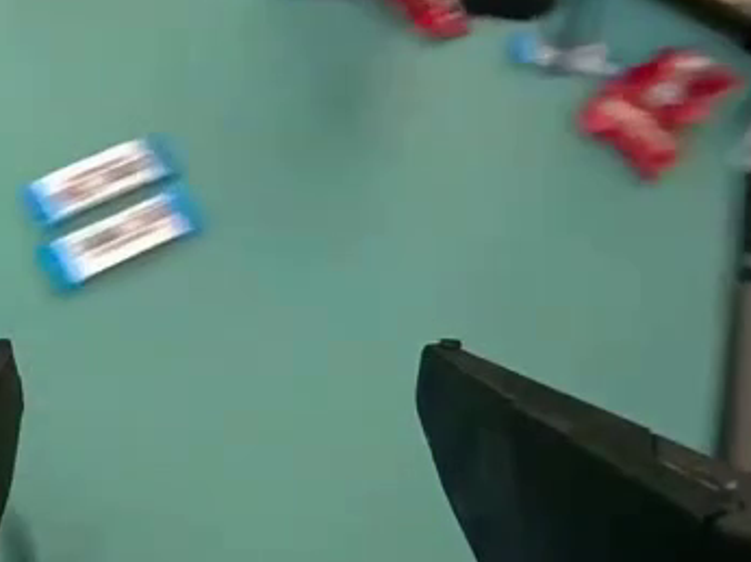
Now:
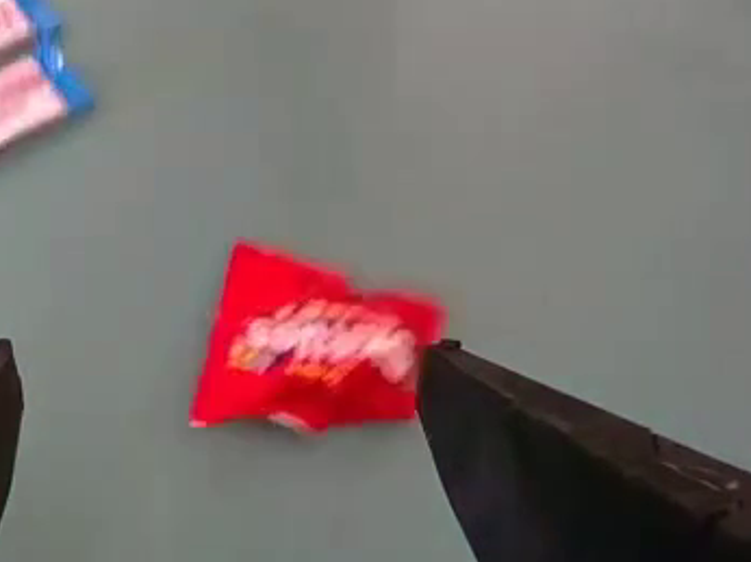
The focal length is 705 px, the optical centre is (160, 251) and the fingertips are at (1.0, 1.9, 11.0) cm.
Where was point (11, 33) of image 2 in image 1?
[152, 175]
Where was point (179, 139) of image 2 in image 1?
[258, 257]
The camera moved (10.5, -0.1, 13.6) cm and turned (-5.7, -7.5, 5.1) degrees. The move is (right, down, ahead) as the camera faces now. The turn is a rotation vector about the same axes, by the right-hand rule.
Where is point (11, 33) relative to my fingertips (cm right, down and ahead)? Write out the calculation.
In image 1: (152, 175)
Lens distortion: small
Without the rotation = (152, 175) rotated by (5.7, 7.5, -5.1) degrees = (235, 99)
Parallax in x = 235 − 11 = 224 px
Pixels from centre = 235 − 160 = 75 px
Depth = (focal length × move right − pixels from centre × move ahead) / parallax = (705 × 10.5 − 75 × 13.6) / 224 = (7402.5 − 1020) / 224 = 6382.5 / 224 = 28.5 cm
Right of the camera = (x − centre x) × depth / focal length = (11 − 160) × 28.5 / 705 = -6.0 cm
Down from the camera = (y − centre y) × depth / focal length = (33 − 251) × 28.5 / 705 = -8.8 cm
From the fingertips = (right, down, depth) − fingertips = (-6.0, -8.8, 28.5) − (1.0, 1.9, 11.0) = (-7.0, -10.7, 17.5) cm
If I closed now, would that point be between the fingertips? no
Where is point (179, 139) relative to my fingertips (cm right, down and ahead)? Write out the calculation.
In image 1: (258, 257)
Lens distortion: small
Without the rotation = (258, 257) rotated by (5.7, 7.5, -5.1) degrees = (352, 173)
Parallax in x = 352 − 179 = 173 px
Pixels from centre = 352 − 160 = 192 px
Depth = (focal length × move right − pixels from centre × move ahead) / parallax = (705 × 10.5 − 192 × 13.6) / 173 = (7402.5 − 2611.2) / 173 = 4791.3 / 173 = 27.7 cm
Right of the camera = (x − centre x) × depth / focal length = (179 − 160) × 27.7 / 705 = 0.7 cm
Down from the camera = (y − centre y) × depth / focal length = (139 − 251) × 27.7 / 705 = -4.4 cm
From the fingertips = (right, down, depth) − fingertips = (0.7, -4.4, 27.7) − (1.0, 1.9, 11.0) = (-0.3, -6.3, 16.7) cm
If I closed now, would that point be between the fingertips? no
